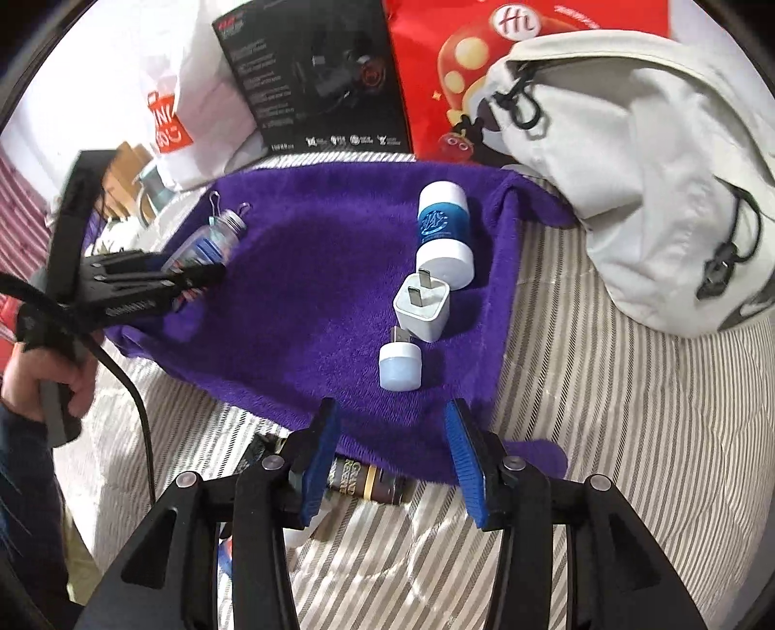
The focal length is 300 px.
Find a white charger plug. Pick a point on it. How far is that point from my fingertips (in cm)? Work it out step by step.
Where the fingertips would meet: pixel (396, 411), depth ~ 12.9 cm
White charger plug: pixel (421, 305), depth ~ 15.9 cm
Ahead = object depth - fingertip depth = 15.9 - 12.9 = 3.0 cm
Right of the fingertips ~ 1.3 cm
Down from the fingertips ~ -5.0 cm
Straight-line distance = sqrt(ahead**2 + right**2 + down**2) = sqrt(3.0**2 + 1.3**2 + (-5.0)**2) = 6.0 cm
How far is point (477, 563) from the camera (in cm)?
12.0
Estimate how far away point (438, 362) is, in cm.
17.3
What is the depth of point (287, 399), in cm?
17.7
